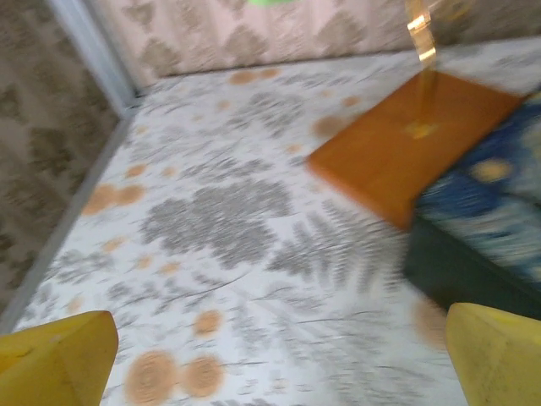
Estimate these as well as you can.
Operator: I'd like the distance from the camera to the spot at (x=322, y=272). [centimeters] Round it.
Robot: 27
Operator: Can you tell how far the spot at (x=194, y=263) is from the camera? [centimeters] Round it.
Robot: 30
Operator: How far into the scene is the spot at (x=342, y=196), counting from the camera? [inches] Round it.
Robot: 13
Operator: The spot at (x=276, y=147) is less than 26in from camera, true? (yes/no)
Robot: Yes
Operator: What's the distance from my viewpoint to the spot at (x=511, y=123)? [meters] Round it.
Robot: 0.23
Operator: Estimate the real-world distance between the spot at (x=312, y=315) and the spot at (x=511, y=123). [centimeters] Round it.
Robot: 20
